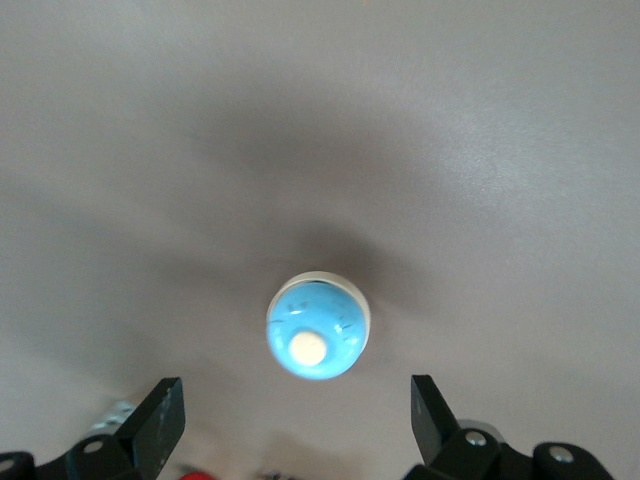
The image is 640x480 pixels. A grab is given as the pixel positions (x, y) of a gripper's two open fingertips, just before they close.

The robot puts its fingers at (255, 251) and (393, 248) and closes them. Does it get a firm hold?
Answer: No

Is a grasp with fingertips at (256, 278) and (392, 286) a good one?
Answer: No

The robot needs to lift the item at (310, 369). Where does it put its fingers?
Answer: [[259, 291], [383, 345]]

